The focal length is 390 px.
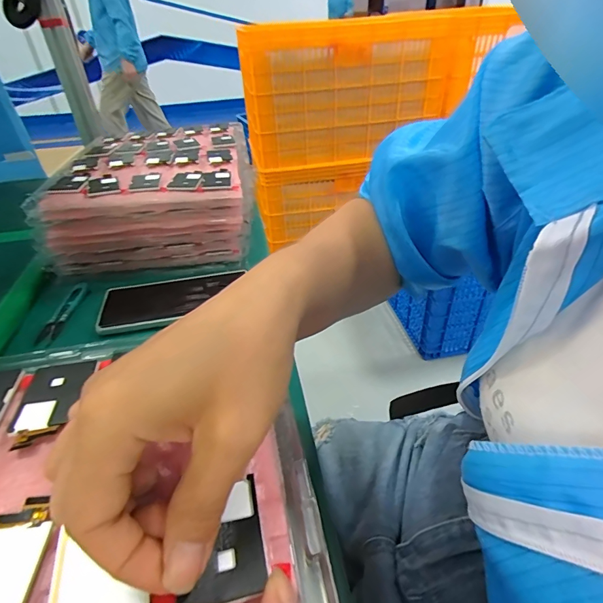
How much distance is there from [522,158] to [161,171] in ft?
1.48

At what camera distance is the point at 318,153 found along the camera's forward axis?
132.7 cm

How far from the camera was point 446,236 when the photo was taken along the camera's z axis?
0.26m

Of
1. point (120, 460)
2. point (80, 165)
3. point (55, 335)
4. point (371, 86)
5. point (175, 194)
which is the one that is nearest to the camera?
point (120, 460)

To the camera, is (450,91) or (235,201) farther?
(450,91)

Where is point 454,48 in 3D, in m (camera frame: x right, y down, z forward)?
(0.477, -0.792, 1.231)

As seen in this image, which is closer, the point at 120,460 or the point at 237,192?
the point at 120,460

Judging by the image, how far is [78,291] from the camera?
0.46m

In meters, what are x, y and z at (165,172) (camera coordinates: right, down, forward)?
(-0.178, -0.168, 0.514)

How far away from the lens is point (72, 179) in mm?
481

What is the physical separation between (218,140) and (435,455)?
535 mm

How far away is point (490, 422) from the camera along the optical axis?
202 mm

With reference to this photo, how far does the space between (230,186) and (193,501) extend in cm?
40.0

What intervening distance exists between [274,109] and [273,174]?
19.7 cm

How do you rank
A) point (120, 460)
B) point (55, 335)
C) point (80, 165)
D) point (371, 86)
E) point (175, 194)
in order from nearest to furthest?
point (120, 460) → point (55, 335) → point (175, 194) → point (80, 165) → point (371, 86)

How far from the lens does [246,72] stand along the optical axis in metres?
1.25

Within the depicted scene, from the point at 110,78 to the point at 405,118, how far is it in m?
1.70

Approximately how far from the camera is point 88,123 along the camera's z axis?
117.1 centimetres

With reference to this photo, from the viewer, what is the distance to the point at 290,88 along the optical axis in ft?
3.96

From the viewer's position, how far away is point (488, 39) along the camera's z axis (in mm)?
1239

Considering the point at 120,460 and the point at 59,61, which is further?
the point at 59,61

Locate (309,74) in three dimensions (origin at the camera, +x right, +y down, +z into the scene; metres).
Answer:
(0.025, -0.689, 1.195)

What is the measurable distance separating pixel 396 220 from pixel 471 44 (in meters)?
1.31
